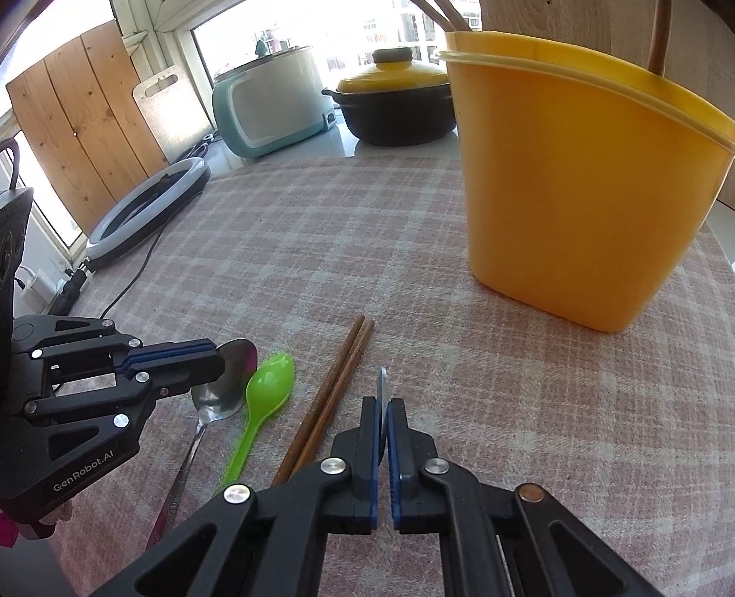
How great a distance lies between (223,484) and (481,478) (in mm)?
133

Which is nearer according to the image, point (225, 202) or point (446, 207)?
point (446, 207)

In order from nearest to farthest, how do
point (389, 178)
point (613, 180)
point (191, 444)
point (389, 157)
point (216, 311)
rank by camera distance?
point (613, 180), point (191, 444), point (216, 311), point (389, 178), point (389, 157)

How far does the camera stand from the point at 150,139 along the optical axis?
0.468 metres

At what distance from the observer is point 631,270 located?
102mm

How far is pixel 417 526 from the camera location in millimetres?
60

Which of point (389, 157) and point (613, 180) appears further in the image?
point (389, 157)

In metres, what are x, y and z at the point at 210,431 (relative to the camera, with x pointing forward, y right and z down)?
(0.153, -0.094, 0.076)

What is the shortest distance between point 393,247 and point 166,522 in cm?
24.0

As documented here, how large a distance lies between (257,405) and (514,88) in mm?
183

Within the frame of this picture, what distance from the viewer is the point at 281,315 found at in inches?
7.81

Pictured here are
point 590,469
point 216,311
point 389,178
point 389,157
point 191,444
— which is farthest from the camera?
point 389,157

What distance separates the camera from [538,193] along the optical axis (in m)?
0.108

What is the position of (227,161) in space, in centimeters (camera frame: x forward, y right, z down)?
(44.6, -23.6, -23.5)

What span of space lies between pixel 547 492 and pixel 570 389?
0.306ft

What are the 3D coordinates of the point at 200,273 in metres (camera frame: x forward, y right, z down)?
(0.252, -0.153, -0.025)

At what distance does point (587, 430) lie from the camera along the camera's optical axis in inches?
4.46

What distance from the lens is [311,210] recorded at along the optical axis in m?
0.272

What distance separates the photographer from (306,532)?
1.96 inches

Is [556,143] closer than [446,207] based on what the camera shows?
Yes

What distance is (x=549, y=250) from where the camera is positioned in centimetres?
12.6

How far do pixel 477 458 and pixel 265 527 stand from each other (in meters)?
0.100

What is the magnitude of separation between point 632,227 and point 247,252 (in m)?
0.266
